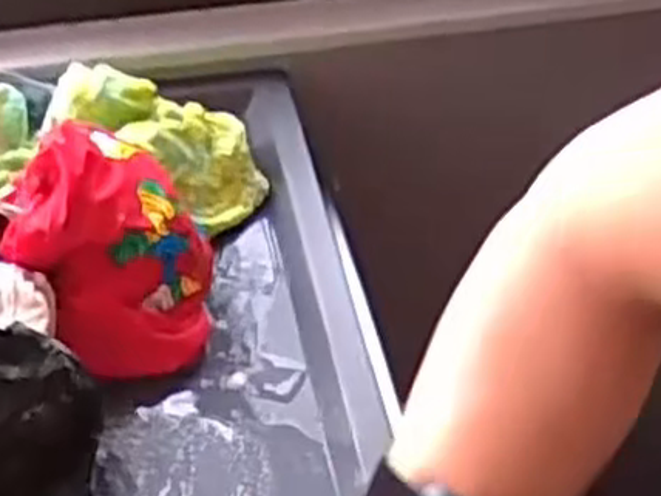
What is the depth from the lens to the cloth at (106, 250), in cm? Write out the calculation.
Edge pixels: (102, 129), (102, 377)
Real size across the line of sight ~ 13.6 cm
Size in the image = 377 - 129 = 248 px
Focal length ~ 1070 px
Distance = focal length * real size / size in the image = 1070 * 13.6 / 248 = 58.7 cm
